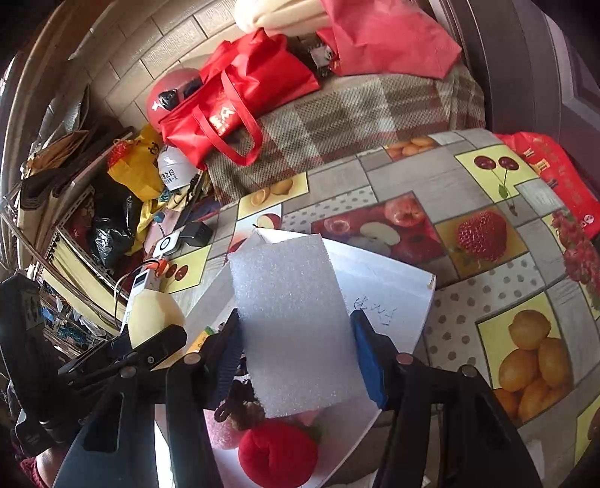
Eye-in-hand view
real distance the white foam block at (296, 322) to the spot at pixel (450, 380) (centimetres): 7.7
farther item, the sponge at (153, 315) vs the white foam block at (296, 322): sponge
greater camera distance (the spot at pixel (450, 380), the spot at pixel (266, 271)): spot at pixel (266, 271)
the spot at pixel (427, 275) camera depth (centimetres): 17.6
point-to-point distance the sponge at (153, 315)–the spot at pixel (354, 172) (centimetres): 36.7
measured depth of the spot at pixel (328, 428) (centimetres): 16.3
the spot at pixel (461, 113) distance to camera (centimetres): 34.3
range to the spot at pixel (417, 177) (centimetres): 30.6
